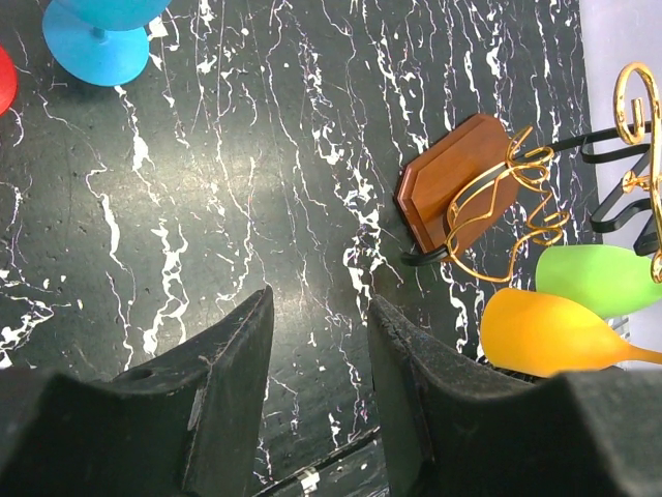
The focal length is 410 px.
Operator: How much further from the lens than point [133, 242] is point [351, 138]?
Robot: 10.5 centimeters
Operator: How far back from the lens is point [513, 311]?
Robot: 38.1 centimeters
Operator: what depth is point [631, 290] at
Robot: 37.8 centimeters
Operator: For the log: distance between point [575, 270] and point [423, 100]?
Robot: 25.9 centimeters
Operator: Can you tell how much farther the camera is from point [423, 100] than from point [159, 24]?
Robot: 15.1 centimeters
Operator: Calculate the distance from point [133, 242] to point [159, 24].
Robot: 18.9 centimeters
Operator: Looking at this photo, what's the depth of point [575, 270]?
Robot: 40.1 centimeters
